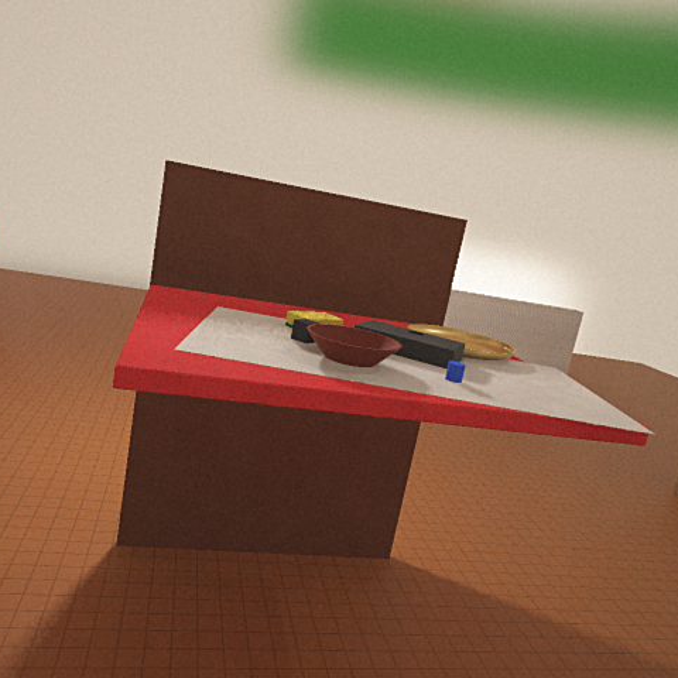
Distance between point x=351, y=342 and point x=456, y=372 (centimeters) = 18.2
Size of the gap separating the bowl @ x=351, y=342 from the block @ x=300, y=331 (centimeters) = 1.5
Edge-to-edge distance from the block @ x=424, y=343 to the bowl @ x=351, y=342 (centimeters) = 4.5
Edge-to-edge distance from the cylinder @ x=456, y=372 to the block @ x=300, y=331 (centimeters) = 22.5
